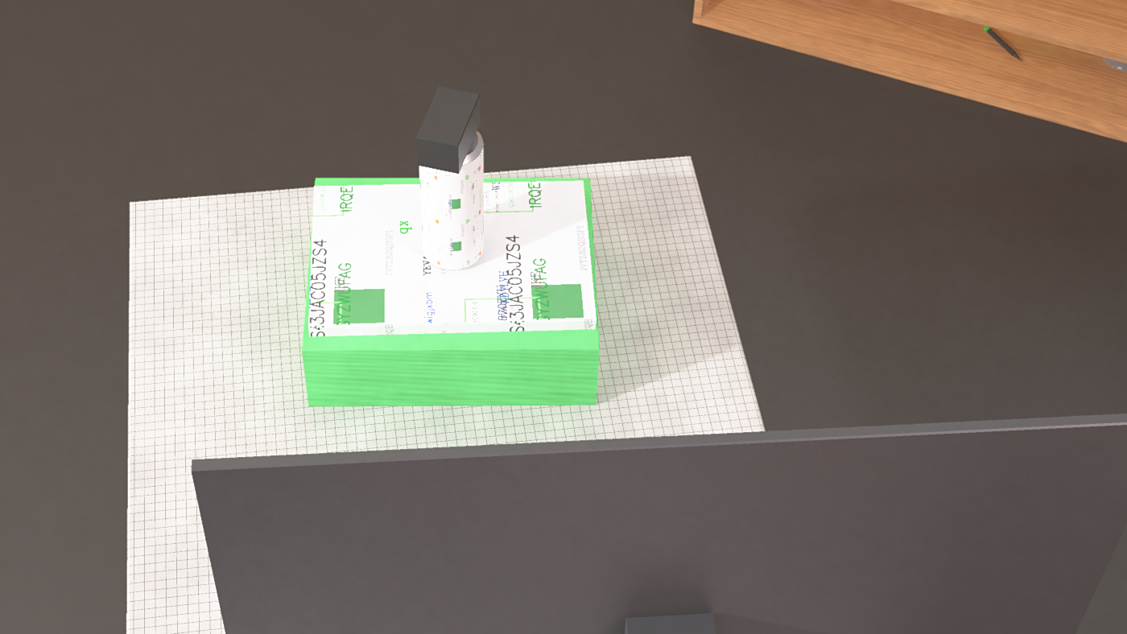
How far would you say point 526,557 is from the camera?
109.2cm

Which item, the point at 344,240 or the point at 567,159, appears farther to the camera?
the point at 567,159

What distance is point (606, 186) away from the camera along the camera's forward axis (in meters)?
1.791

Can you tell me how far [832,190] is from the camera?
9.211 ft

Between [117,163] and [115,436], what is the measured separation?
52.2cm

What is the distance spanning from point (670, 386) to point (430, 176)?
29.8 centimetres

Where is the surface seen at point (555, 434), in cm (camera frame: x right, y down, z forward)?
(-0.7, 10.2, 159.3)

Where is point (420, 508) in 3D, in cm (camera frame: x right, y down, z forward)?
(-8.1, 10.9, 104.4)

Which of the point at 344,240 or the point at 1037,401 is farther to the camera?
the point at 1037,401

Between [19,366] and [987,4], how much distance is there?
1.545 meters

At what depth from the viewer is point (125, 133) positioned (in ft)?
9.324

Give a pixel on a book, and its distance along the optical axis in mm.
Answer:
(422, 297), 1570 mm

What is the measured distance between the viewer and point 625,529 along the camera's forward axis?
1.078 metres

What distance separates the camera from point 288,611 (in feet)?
3.659

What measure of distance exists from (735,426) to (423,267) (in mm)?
305

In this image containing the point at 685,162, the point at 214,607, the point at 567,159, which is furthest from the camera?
the point at 567,159

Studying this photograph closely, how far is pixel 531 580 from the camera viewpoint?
1.112 meters

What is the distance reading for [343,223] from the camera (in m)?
1.623
